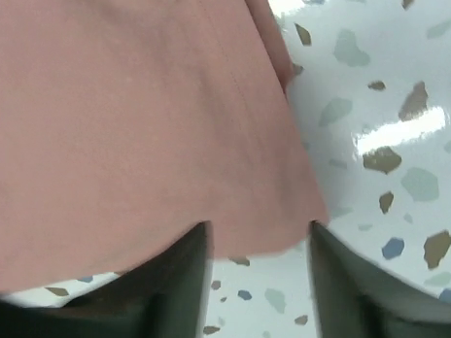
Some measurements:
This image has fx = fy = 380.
the pink fabric located at (116, 113) approach depth from the gripper tips (centimeters): 10
left/right shift for the pink fabric located at (116, 113) (centimeters; positive means right): -9
